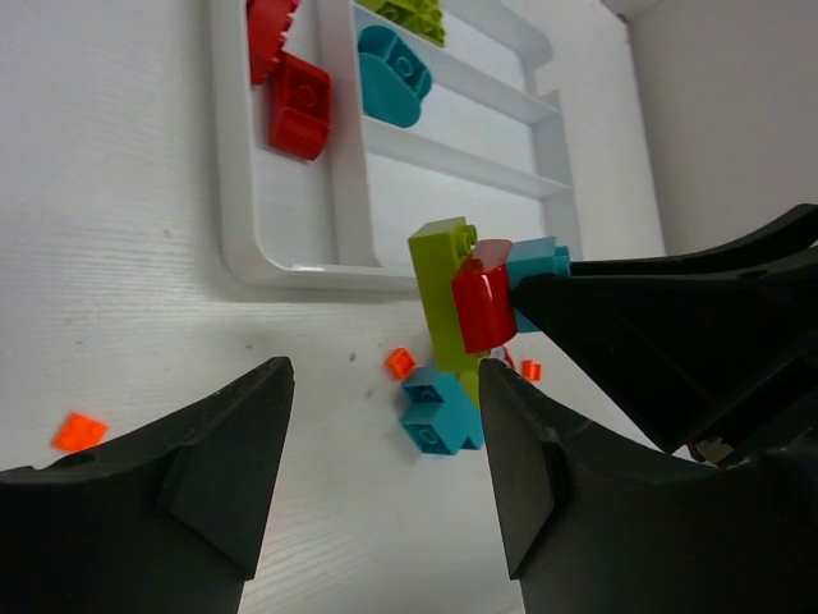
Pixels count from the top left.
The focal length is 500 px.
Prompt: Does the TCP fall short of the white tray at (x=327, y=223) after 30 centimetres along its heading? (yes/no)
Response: No

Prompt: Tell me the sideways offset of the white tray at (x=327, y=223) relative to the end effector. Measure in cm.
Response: Should be 4.8 centimetres to the left.

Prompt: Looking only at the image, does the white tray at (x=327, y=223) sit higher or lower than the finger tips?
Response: In the image, the white tray at (x=327, y=223) appears higher than the finger tips.

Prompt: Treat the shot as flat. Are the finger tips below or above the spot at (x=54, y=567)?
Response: In the shot, the finger tips are above the spot at (x=54, y=567).

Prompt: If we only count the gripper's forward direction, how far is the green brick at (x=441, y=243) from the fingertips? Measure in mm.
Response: 69 millimetres forward.

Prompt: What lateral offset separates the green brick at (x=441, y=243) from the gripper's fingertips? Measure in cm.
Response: About 1.8 centimetres to the right.

